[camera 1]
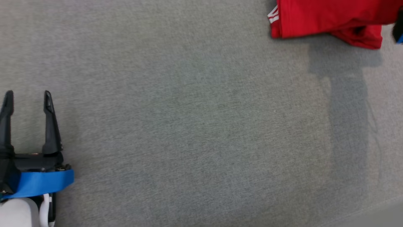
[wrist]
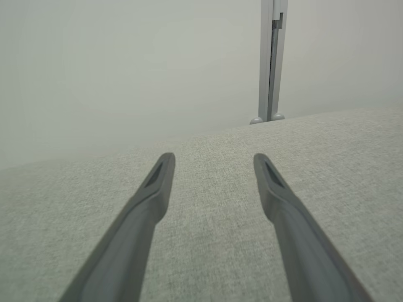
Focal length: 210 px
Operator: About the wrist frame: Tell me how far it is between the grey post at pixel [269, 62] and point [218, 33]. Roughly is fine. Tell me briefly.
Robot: The distance is about 16 centimetres.
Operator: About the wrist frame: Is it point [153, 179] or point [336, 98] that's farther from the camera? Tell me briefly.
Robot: Point [336, 98].
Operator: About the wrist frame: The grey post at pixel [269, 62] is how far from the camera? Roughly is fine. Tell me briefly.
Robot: Looks like 53 centimetres.
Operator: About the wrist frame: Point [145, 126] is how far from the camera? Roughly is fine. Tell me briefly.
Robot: The camera is 58 centimetres from point [145, 126].
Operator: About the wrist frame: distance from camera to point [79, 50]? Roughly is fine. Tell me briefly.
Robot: Approximately 47 centimetres.
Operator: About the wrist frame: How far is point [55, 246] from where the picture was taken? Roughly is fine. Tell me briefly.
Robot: Looks like 17 centimetres.
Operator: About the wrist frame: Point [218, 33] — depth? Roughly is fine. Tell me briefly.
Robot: The depth is 48 centimetres.
